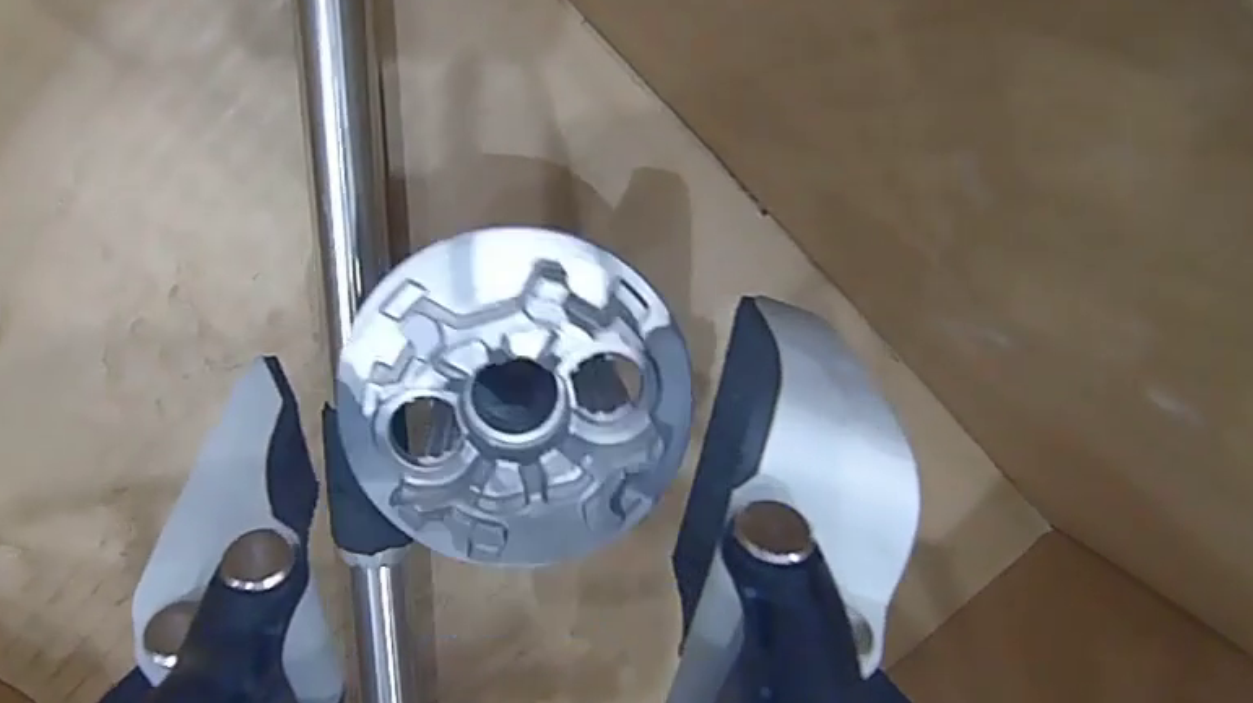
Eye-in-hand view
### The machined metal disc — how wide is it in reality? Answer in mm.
Roughly 56 millimeters.

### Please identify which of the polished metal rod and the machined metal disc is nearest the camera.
That's the machined metal disc.

